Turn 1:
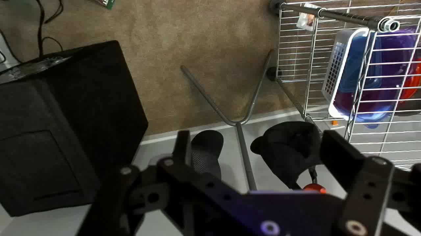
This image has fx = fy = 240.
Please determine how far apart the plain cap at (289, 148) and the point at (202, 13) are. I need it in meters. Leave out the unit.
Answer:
1.094
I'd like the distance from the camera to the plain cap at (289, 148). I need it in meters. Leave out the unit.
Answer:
0.585
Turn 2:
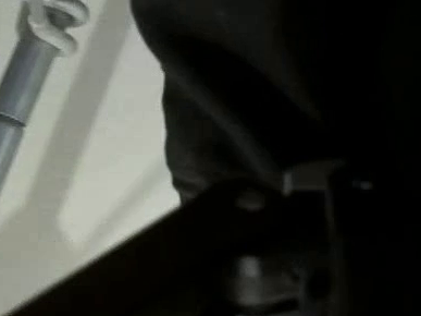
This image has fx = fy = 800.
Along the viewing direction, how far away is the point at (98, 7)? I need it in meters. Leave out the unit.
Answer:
0.719
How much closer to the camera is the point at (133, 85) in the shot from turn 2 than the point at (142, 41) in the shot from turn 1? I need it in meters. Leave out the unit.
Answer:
0.770
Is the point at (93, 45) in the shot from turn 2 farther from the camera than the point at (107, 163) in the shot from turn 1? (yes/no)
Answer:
no
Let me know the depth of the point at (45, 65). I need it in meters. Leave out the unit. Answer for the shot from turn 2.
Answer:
0.557
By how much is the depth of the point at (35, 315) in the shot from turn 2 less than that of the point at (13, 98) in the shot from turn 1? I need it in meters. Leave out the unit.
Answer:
0.767
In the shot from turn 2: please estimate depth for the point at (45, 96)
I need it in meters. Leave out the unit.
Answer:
0.699
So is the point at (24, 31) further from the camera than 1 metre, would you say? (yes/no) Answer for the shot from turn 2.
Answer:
no
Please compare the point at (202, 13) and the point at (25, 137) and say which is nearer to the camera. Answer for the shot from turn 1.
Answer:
point at (25, 137)
